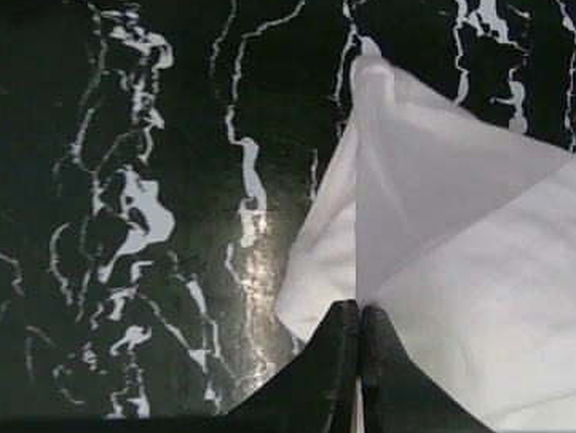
1. Find the depth of the point at column 21, row 299. In metres, please.
Roughly 0.329m.
2. Give the range difference of the point at column 24, row 58 relative to the point at column 428, row 123. In metres, please.
Estimated 0.084m.
3. Depth of the point at column 158, row 179 from the viewer (metres)?
The depth is 0.311m.
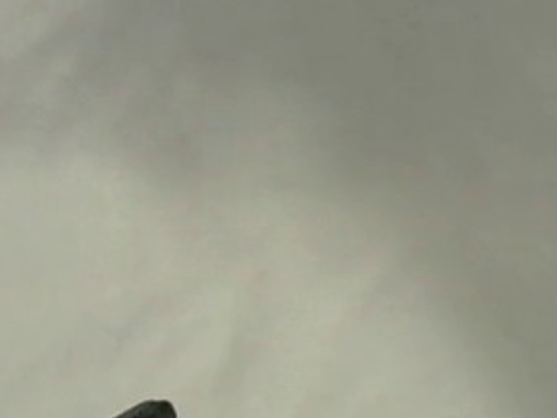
4. Find the depth of the point at column 402, row 150. In metres, please.
Roughly 0.217m.
5. Depth of the point at column 16, row 345 from the viewer (metres)?
The depth is 0.280m.
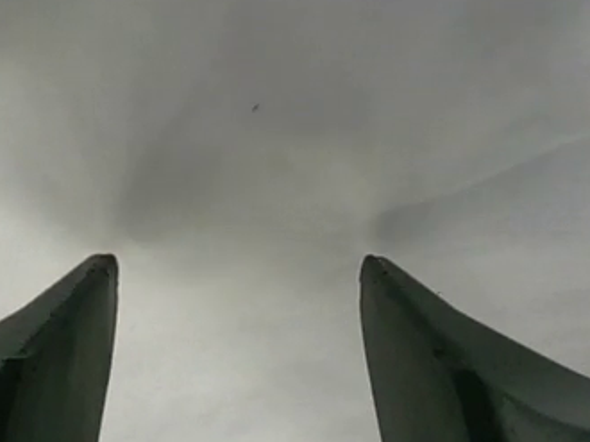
6. Find the depth of the point at column 295, row 20. In metres, please.
Roughly 0.125m.
7. Depth of the point at column 304, row 333 from the viewer (metres)?
The depth is 0.180m.
